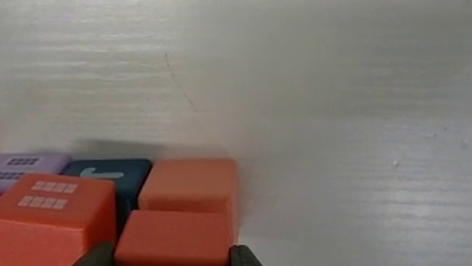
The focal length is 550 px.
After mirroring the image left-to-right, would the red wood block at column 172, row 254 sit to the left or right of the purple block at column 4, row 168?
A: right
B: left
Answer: B
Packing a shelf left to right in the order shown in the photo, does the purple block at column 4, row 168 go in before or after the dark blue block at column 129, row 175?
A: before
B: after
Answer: A
